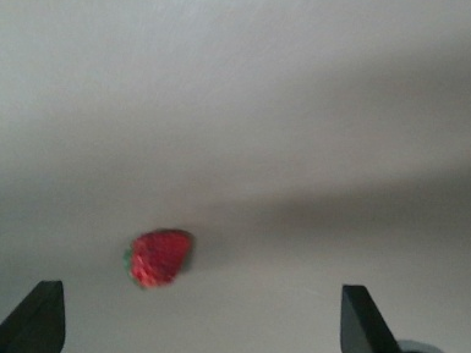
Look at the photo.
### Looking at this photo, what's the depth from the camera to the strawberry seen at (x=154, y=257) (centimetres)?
27.4 cm.

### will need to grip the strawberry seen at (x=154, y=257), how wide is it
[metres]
0.036 m.

